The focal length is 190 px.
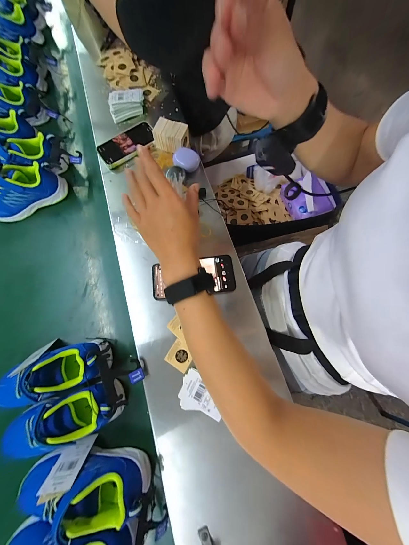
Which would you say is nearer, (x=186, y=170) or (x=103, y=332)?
(x=103, y=332)

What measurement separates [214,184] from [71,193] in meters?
0.46

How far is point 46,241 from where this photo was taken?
44.5cm

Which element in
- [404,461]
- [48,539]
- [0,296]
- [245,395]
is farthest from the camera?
[0,296]

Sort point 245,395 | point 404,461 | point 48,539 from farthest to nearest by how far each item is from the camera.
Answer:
point 48,539 > point 245,395 > point 404,461

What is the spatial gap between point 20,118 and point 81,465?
29.91 inches

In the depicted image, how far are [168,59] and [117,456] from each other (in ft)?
2.83

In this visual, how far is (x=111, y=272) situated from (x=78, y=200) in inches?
9.43

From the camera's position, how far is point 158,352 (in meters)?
0.80

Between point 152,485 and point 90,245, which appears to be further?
point 90,245

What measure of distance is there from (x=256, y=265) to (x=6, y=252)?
0.57 m

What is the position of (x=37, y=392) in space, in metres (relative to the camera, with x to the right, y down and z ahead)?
(-0.262, 0.189, 0.298)

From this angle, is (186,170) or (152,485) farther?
(186,170)

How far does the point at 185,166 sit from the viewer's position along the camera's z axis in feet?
1.42

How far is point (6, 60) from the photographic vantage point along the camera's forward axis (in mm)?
548

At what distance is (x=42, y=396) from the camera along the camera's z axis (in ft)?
0.97

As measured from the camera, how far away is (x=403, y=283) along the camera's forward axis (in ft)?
0.50

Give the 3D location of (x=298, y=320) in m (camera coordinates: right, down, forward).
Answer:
(0.159, 0.081, 0.323)

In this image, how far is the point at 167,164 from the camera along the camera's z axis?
45.8cm

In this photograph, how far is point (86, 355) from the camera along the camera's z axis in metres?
0.31

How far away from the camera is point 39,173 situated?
419 millimetres

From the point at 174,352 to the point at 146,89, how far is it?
0.69 metres

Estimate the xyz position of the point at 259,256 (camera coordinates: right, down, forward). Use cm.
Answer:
(13.4, -3.9, 46.4)
